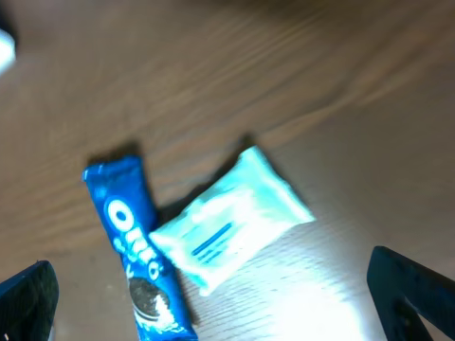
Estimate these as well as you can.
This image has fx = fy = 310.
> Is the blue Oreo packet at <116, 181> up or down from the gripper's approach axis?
down
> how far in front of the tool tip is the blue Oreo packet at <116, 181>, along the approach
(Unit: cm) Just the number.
18.0
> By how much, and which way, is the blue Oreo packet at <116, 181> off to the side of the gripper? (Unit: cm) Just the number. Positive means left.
8.3
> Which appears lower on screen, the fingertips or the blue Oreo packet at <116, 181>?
the fingertips
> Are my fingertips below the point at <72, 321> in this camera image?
no
